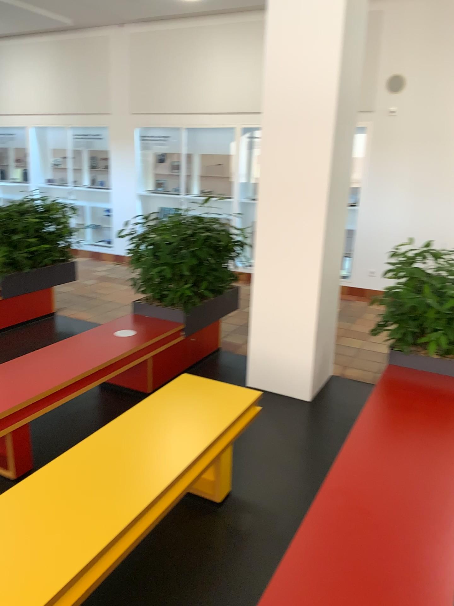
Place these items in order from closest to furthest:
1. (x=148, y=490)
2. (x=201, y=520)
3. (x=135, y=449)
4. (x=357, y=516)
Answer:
(x=357, y=516) → (x=148, y=490) → (x=135, y=449) → (x=201, y=520)

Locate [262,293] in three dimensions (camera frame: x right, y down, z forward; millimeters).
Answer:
(262, -20, 3623)

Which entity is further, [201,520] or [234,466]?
[234,466]

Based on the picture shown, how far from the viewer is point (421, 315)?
3.07 metres

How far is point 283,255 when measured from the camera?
136 inches

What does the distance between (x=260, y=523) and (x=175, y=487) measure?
561 millimetres

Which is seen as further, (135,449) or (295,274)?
(295,274)

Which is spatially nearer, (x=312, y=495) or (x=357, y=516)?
(x=357, y=516)

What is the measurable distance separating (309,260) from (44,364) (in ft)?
5.91

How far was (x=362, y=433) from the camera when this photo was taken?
7.70ft

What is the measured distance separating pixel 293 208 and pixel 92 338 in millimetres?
1630

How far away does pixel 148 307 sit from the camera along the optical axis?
403 cm

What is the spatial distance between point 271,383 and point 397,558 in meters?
2.15

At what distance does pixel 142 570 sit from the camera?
207cm

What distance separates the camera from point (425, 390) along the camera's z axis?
2.81 metres

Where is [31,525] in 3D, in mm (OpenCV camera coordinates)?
(-648, 760, 1670)

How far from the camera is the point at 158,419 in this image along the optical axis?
2.39 m

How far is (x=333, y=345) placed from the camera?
15.8ft

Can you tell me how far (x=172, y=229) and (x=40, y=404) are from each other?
172 centimetres

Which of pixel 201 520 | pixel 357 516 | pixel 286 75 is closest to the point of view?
pixel 357 516

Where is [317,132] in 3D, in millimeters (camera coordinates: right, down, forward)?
(570, -1027, 3158)

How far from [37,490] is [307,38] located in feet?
9.39

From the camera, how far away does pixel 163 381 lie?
3.79m
